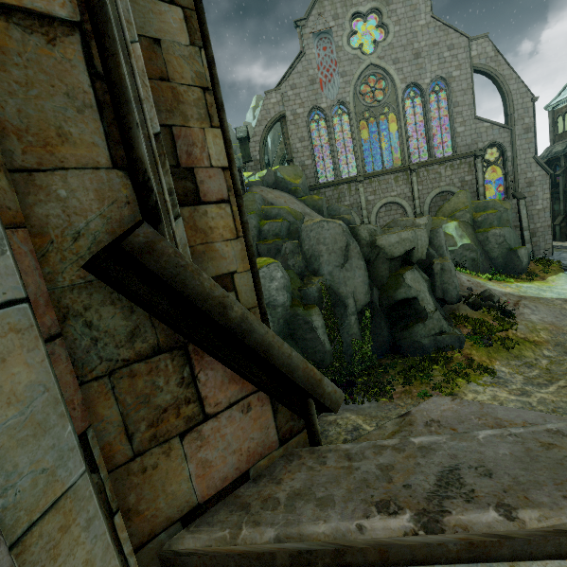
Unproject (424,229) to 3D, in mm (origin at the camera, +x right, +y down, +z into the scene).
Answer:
(8456, -3222, 18023)

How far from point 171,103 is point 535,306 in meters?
23.3

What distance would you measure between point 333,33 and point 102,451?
35.3 meters

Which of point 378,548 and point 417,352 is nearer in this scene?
point 378,548

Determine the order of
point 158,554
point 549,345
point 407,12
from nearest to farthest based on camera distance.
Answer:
point 158,554 → point 549,345 → point 407,12

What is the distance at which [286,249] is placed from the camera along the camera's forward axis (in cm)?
1672

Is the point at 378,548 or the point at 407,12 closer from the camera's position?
the point at 378,548

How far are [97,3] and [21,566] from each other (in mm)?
2179

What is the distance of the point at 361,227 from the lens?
16237mm

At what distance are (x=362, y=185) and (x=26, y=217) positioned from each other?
30.2 metres

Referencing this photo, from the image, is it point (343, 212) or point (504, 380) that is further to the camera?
point (343, 212)

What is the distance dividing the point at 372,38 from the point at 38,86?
40988 mm

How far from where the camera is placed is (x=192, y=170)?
3.65m

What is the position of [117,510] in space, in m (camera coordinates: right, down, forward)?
(-0.80, 1.10, 1.46)

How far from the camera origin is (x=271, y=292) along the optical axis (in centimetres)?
1381

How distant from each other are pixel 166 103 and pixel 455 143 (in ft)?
104

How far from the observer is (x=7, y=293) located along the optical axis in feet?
3.56

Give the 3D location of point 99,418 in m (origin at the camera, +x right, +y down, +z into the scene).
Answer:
(-0.86, 0.63, 1.42)

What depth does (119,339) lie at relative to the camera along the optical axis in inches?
58.0

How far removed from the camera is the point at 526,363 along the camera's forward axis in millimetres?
14060

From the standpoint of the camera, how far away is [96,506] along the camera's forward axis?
127 centimetres

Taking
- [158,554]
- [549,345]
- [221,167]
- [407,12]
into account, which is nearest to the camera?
[158,554]

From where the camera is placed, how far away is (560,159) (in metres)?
31.3
